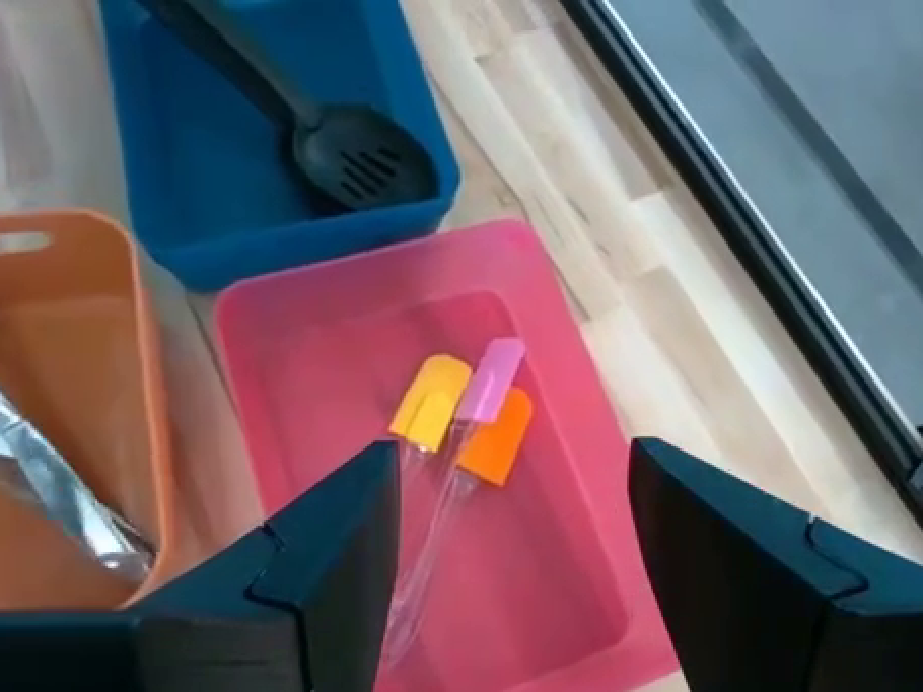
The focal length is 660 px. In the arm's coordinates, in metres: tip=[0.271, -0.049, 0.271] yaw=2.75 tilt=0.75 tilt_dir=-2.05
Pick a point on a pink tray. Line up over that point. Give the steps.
Pink tray: pixel (542, 636)
Spot straight below the gripper: (442, 583)
Offset right in the picture ≈ 0.057 m
Offset up in the picture ≈ -0.027 m
Picture right, in the arm's axes = (cos(yaw), sin(yaw)) = (cos(2.75), sin(2.75)) = (-0.924, 0.382)
Picture up, in the arm's axes = (-sin(yaw), cos(yaw)) = (-0.382, -0.924)
Move = offset right × picture right + offset up × picture up = 0.057 × (-0.924, 0.382) + (-0.027) × (-0.382, -0.924) = (-0.042, 0.047) m
Goal = tip + move = (0.271, -0.049) + (-0.042, 0.047) = (0.229, -0.002) m
Length of the move = √((-0.042)² + 0.047²) = 0.063 m
Lined up before the move (within 0.02 m)? 0.063 ≥ 0.02, so no
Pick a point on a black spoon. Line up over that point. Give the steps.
Black spoon: pixel (362, 161)
Spot straight below the gripper: (442, 583)
Offset right in the picture ≈ -0.059 m
Offset up in the picture ≈ 0.256 m
Picture right, in the arm's axes = (cos(yaw), sin(yaw)) = (cos(2.75), sin(2.75)) = (-0.924, 0.382)
Picture up, in the arm's axes = (-sin(yaw), cos(yaw)) = (-0.382, -0.924)
Move = offset right × picture right + offset up × picture up = -0.059 × (-0.924, 0.382) + 0.256 × (-0.382, -0.924) = (-0.043, -0.259) m
Goal = tip + move = (0.271, -0.049) + (-0.043, -0.259) = (0.228, -0.308) m
Length of the move = √((-0.043)² + (-0.259)²) = 0.263 m
Lined up before the move (within 0.02 m)? 0.263 ≥ 0.02, so no
